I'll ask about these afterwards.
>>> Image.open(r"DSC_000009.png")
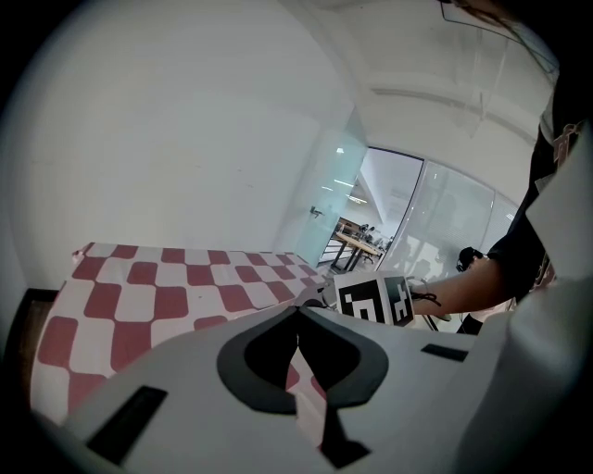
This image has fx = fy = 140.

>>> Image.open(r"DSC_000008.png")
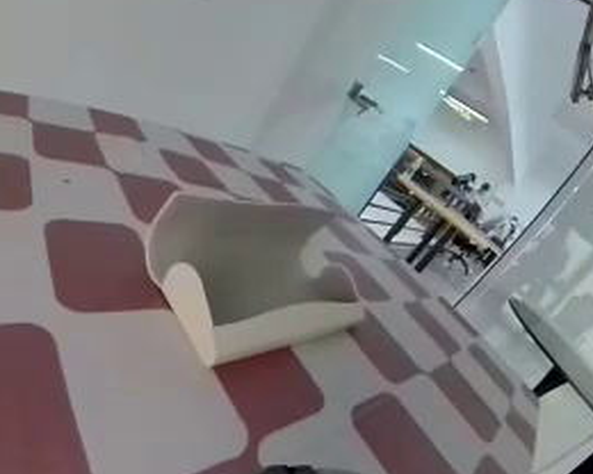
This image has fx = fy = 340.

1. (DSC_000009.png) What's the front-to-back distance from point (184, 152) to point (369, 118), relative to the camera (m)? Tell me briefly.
Close to 0.93 m.
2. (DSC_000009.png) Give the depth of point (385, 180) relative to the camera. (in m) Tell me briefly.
2.36 m.
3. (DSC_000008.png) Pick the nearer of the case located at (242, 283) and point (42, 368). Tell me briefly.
That's point (42, 368).
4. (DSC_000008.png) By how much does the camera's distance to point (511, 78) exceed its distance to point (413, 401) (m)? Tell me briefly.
I'd say 2.73 m.
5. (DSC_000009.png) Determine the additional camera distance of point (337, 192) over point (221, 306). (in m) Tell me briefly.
Roughly 1.57 m farther from the camera.
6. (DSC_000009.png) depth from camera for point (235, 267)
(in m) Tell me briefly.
The depth is 0.41 m.
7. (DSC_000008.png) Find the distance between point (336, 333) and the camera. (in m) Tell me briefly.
Roughly 0.26 m.
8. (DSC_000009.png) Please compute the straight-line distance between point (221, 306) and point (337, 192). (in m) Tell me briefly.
I get 1.90 m.
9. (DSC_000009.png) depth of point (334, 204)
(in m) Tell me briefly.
It's about 1.90 m away.
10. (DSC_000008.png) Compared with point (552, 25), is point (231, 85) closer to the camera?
Yes
